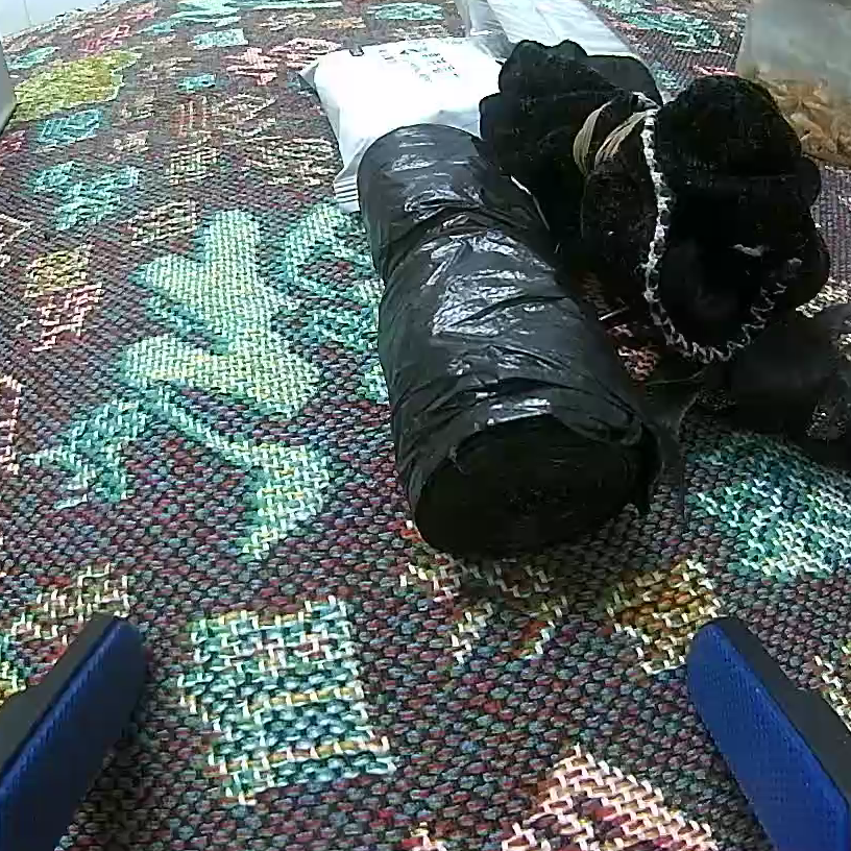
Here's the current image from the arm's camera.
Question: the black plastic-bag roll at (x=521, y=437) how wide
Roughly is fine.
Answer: 0.04 meters

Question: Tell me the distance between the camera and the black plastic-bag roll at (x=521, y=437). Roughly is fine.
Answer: 0.09 meters

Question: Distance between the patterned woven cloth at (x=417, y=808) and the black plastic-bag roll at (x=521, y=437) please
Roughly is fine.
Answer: 0.06 meters

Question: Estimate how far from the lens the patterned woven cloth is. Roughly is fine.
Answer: 0.09 meters

